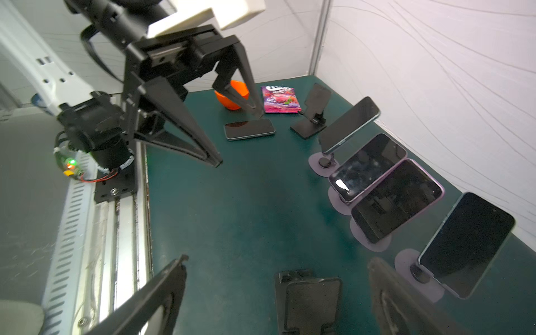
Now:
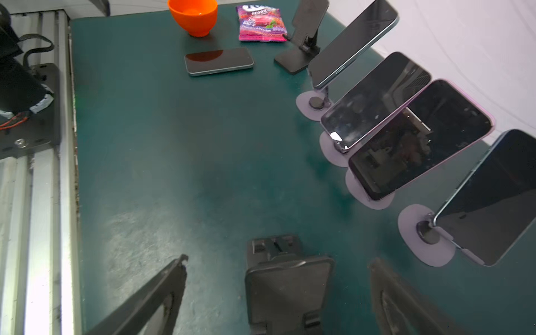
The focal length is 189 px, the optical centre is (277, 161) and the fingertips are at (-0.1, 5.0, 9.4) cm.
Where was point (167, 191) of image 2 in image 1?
[212, 230]
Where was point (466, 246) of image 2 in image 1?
[444, 282]
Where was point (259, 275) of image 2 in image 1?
[294, 286]
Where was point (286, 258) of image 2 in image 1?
[310, 278]
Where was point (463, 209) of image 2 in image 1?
[439, 252]
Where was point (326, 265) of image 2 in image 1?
[337, 283]
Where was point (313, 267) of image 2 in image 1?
[328, 284]
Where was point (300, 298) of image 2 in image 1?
[320, 309]
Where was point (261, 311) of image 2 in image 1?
[294, 317]
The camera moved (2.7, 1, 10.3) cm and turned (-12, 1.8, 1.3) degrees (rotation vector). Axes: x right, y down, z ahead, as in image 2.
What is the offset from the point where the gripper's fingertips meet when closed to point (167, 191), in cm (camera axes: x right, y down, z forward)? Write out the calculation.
In image 1: (212, 230)
Lens distortion: small
Without the rotation = (212, 230) rotated by (12, -1.8, -1.3) degrees = (210, 190)
Parallax in x = 210 - 167 = 43 px
Pixels from centre = 210 - 277 = -67 px
Depth = (focal length * move right - pixels from centre * move ahead) / parallax = (189 * 2.7 - (-67) * 10.3) / 43 = (510.3 - (-690.1)) / 43 = 1200.4 / 43 = 27.9 cm
Right of the camera: about -16.4 cm
Down from the camera: about 4.1 cm
Offset = (right, down, depth) - fingertips = (-16.4, 4.1, 27.9) - (-0.1, 5.0, 9.4) = (-16.3, -0.9, 18.5) cm
If I closed now, would that point be between the fingertips? no
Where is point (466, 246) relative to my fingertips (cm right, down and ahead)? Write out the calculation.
In image 1: (444, 282)
Lens distortion: small
Without the rotation = (444, 282) rotated by (12, -1.8, -1.3) degrees = (420, 227)
Parallax in x = 420 - 466 = -46 px
Pixels from centre = 420 - 277 = 143 px
Depth = (focal length * move right - pixels from centre * move ahead) / parallax = (189 * 2.7 - 143 * 10.3) / (-46) = (510.3 - 1472.9) / (-46) = -962.6 / (-46) = 20.9 cm
Right of the camera: about 20.9 cm
Down from the camera: about 8.9 cm
Offset = (right, down, depth) - fingertips = (20.9, 8.9, 20.9) - (-0.1, 5.0, 9.4) = (21.0, 3.9, 11.5) cm
If I closed now, would that point be between the fingertips? no
